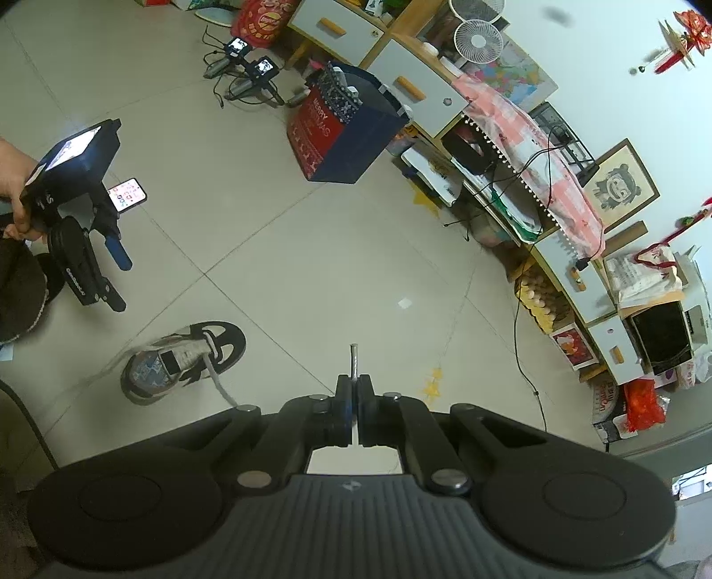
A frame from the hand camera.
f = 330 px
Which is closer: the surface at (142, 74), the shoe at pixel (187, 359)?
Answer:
the shoe at pixel (187, 359)
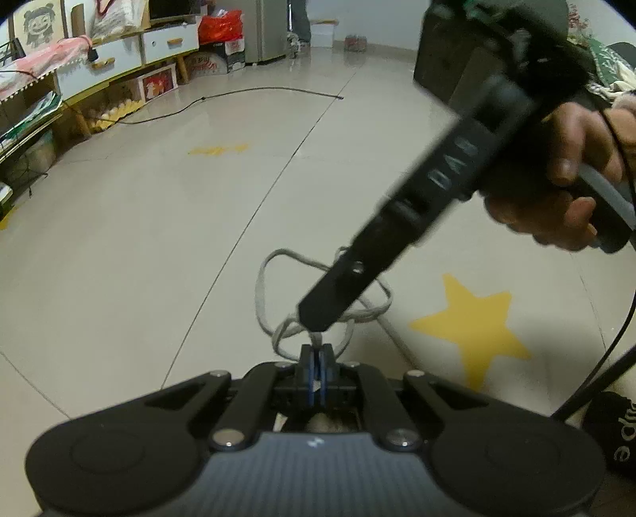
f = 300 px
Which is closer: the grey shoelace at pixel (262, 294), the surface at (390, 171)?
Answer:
the grey shoelace at pixel (262, 294)
